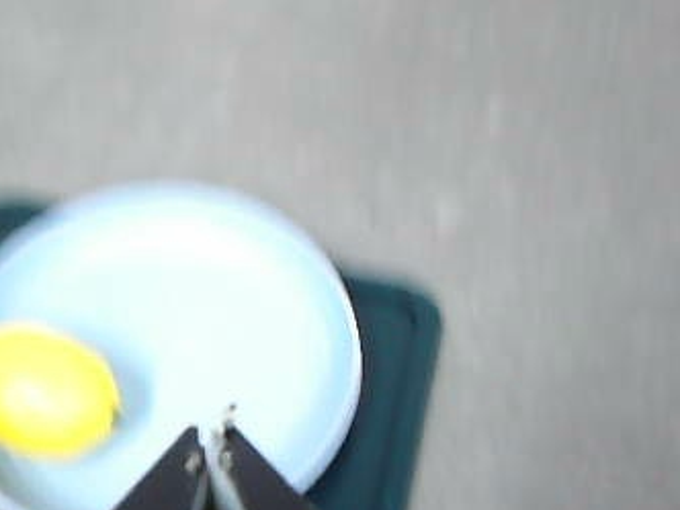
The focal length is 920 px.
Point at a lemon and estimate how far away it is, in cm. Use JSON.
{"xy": [37, 390], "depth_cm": 39.4}
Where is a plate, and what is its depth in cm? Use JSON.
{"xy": [195, 295], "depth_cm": 47.6}
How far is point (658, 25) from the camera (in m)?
0.602
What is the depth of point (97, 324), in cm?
47.0
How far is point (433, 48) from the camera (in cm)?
60.3
